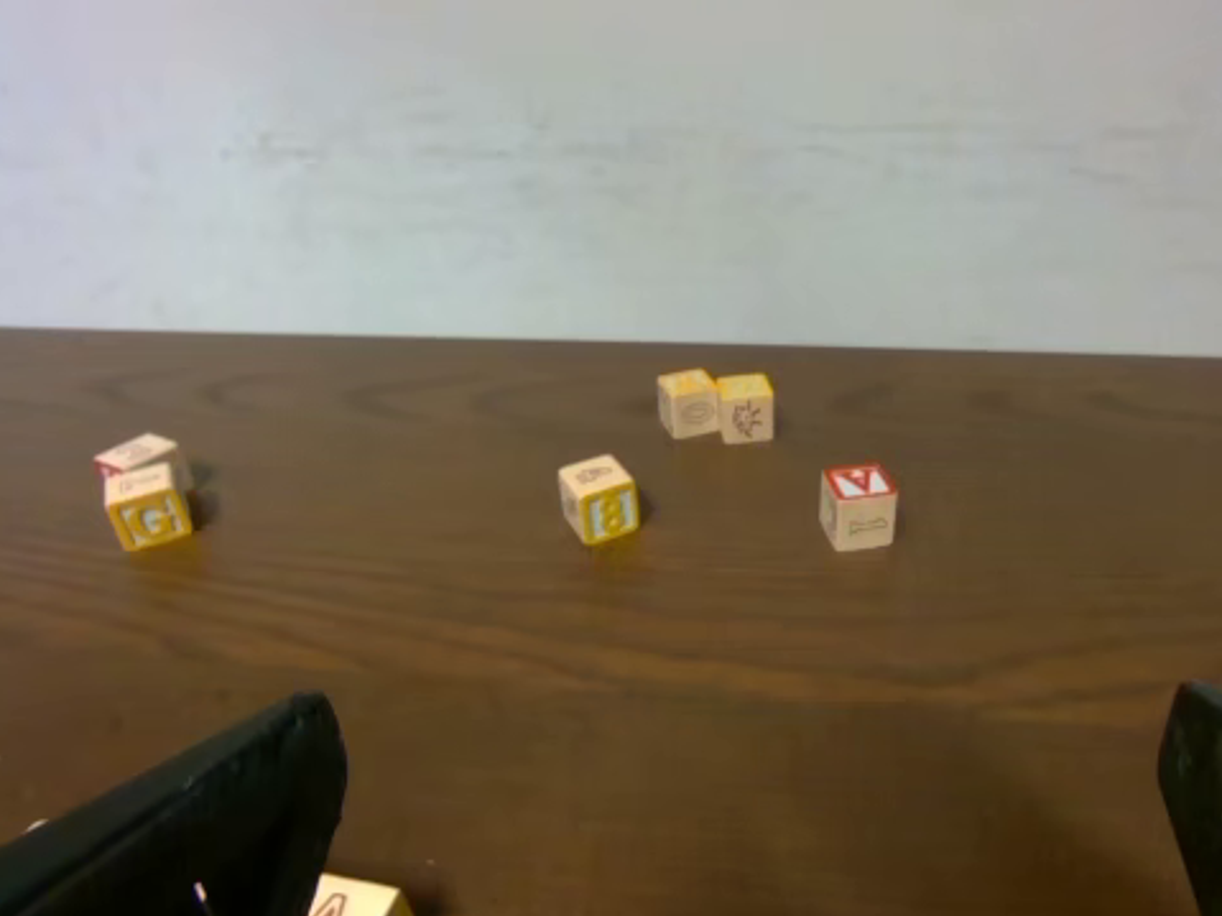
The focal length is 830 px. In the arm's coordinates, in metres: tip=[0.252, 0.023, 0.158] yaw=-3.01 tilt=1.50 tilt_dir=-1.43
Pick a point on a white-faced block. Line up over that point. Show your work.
White-faced block: pixel (858, 486)
Where the gripper would land: below the picture
Gap right in the picture ≈ 0.049 m
Gap up in the picture ≈ 0.266 m
Picture right, in the arm's axes = (cos(yaw), sin(yaw)) = (cos(-3.01), sin(-3.01)) = (-0.991, -0.131)
Picture up, in the arm's axes = (-sin(yaw), cos(yaw)) = (0.131, -0.991)
Move = gap right · picture right + gap up · picture up = 0.049 · (-0.991, -0.131) + 0.266 · (0.131, -0.991) = (-0.014, -0.270) m
Target = tip + move = (0.252, 0.023) + (-0.014, -0.270) = (0.238, -0.247) m
Distance to move = √((-0.014)² + (-0.270)²) = 0.270 m
Lined up to begin with (within 0.02 m)? 0.270 ≥ 0.02, so no
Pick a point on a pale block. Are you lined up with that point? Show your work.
Pale block: pixel (598, 486)
Where the gripper would land: below the picture
Gap right in the picture ≈ -0.074 m
Gap up in the picture ≈ 0.272 m
Picture right, in the arm's axes = (cos(yaw), sin(yaw)) = (cos(-3.01), sin(-3.01)) = (-0.991, -0.131)
Picture up, in the arm's axes = (-sin(yaw), cos(yaw)) = (0.131, -0.991)
Move = gap right · picture right + gap up · picture up = -0.074 · (-0.991, -0.131) + 0.272 · (0.131, -0.991) = (0.109, -0.260) m
Target = tip + move = (0.252, 0.023) + (0.109, -0.260) = (0.361, -0.237) m
Distance to move = √(0.109² + (-0.260)²) = 0.282 m
Lined up (within 0.02 m)? 0.282 ≥ 0.02, so no
